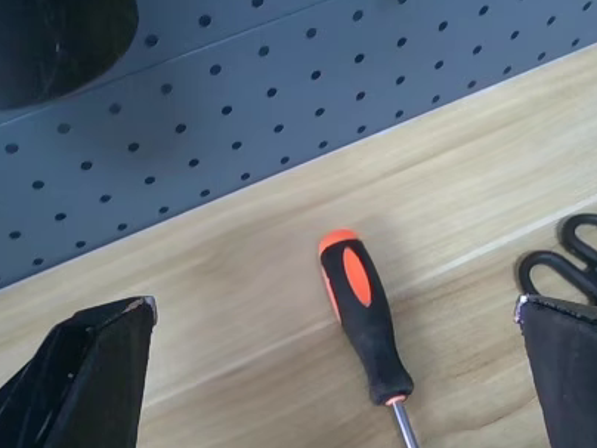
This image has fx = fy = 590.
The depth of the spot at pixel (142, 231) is 327 millimeters.
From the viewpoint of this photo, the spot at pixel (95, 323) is 83 millimeters away.
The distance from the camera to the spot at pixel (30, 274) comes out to 319 millimeters.
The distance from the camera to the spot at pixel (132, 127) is 277 millimeters.
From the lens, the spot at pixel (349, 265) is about 268 millimeters away.
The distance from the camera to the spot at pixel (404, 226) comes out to 304 millimeters.
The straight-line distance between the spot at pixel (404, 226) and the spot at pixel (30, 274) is 205 millimeters.
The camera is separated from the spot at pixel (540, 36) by 342 millimeters.
